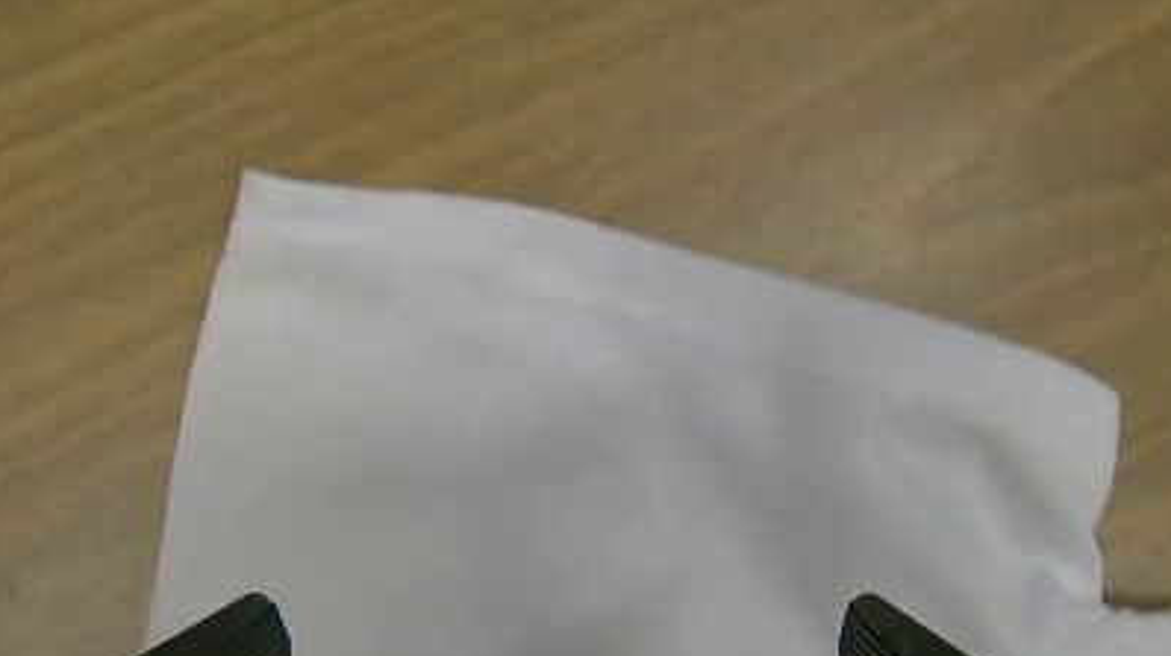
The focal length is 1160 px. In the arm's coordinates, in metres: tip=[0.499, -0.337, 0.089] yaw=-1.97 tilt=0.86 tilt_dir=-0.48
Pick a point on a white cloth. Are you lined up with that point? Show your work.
White cloth: pixel (560, 478)
Spot straight below the gripper: (537, 573)
Gap right in the picture ≈ 0.004 m
Gap up in the picture ≈ 0.018 m
Picture right, in the arm's axes = (cos(yaw), sin(yaw)) = (cos(-1.97), sin(-1.97)) = (-0.389, -0.921)
Picture up, in the arm's axes = (-sin(yaw), cos(yaw)) = (0.921, -0.389)
Move = gap right * picture right + gap up * picture up = 0.004 * (-0.389, -0.921) + 0.018 * (0.921, -0.389) = (0.015, -0.011) m
New position = tip + move = (0.499, -0.337) + (0.015, -0.011) = (0.514, -0.348) m
Length of the move = sqrt(0.015^2 + (-0.011)^2) = 0.019 m
Lined up (within 0.02 m)? 0.019 < 0.02, so yes
